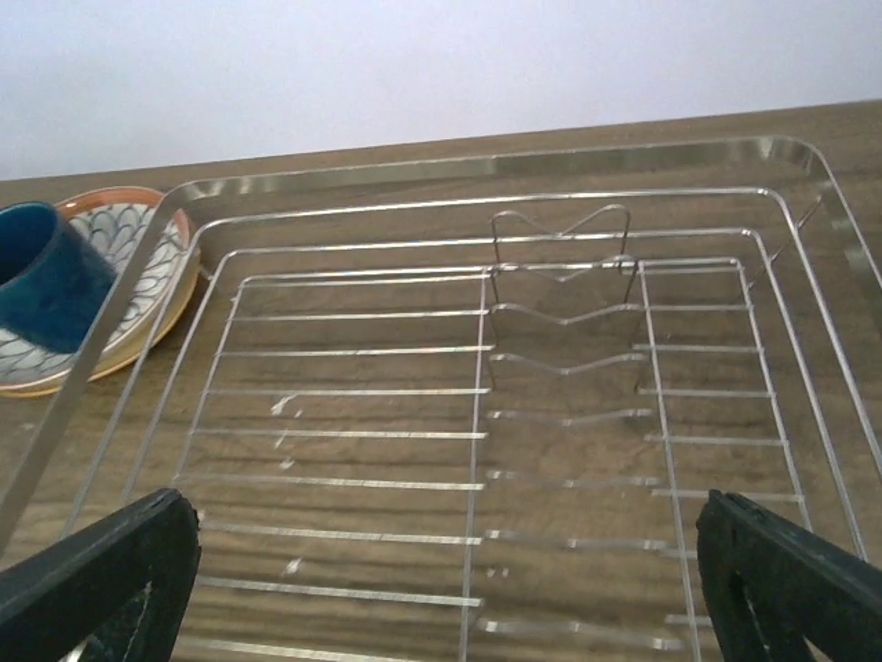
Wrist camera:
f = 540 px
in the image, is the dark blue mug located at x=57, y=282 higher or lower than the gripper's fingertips Higher.
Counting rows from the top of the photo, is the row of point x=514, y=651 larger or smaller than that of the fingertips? Larger.
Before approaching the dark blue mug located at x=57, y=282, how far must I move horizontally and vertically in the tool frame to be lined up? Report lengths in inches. Left 10.7 inches, down 2.2 inches.
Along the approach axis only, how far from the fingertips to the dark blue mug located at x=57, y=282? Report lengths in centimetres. 27.7 centimetres.
